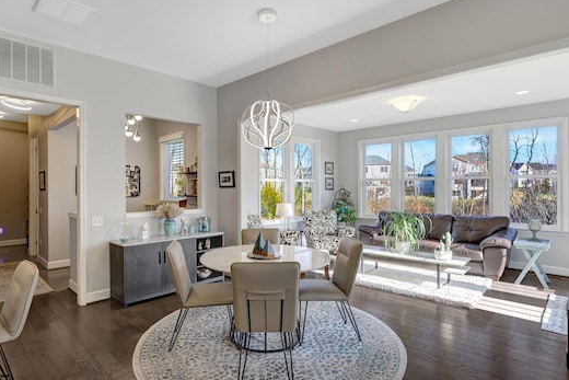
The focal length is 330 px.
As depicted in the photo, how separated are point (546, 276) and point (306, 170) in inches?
173

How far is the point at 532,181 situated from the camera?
596 cm

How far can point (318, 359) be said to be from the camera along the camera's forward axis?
8.70 feet

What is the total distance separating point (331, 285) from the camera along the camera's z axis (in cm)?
305

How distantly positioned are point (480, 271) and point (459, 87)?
2701 mm

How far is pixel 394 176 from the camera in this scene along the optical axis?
754 centimetres

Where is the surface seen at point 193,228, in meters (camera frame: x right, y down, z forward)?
(-1.33, 0.55, 4.69)

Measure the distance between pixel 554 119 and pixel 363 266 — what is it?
12.6 ft

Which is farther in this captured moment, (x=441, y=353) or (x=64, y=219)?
(x=64, y=219)

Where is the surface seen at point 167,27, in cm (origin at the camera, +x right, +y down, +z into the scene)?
(-119, -164, 331)

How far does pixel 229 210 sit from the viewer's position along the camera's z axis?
506 cm

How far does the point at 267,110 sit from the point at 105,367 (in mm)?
2545

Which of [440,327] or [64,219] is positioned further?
[64,219]

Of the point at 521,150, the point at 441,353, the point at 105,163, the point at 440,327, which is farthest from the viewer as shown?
the point at 521,150

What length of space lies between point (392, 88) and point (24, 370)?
13.0ft

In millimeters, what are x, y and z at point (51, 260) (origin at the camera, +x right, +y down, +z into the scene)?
(-3986, 1199, 5386)

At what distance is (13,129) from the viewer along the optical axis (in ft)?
23.5

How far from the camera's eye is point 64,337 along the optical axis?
2912mm

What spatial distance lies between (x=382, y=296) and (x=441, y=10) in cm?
318

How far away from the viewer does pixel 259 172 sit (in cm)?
530

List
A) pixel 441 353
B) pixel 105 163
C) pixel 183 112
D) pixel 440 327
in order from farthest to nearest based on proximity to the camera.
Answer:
pixel 183 112, pixel 105 163, pixel 440 327, pixel 441 353

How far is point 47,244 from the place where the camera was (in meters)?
5.39

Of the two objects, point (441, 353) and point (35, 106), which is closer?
point (441, 353)
